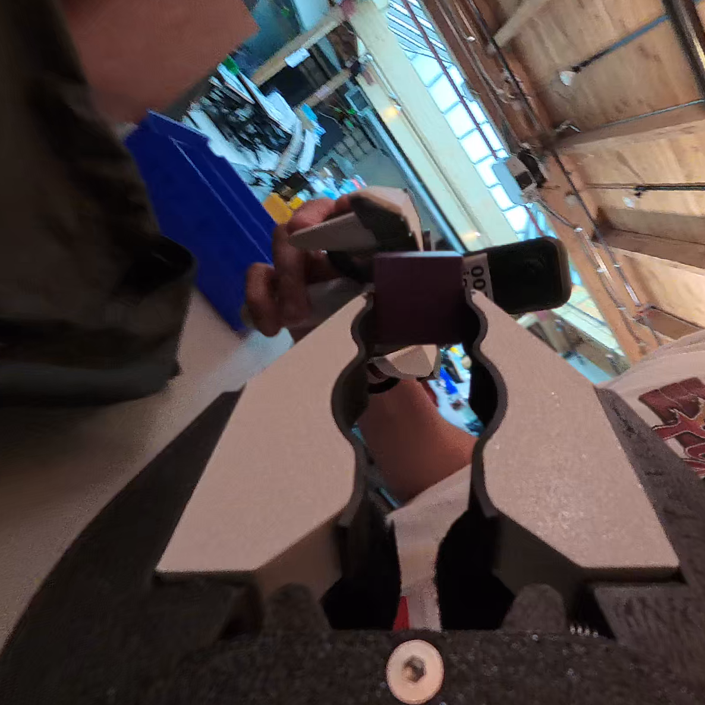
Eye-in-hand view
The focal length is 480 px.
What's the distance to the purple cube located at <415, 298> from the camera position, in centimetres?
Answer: 13.6 centimetres
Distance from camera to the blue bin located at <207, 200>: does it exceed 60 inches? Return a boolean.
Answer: false
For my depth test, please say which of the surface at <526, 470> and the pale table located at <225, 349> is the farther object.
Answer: the pale table located at <225, 349>
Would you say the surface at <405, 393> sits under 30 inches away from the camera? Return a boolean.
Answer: true
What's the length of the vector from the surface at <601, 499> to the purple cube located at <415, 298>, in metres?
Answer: 0.080 metres
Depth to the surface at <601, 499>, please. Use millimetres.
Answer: 68 millimetres
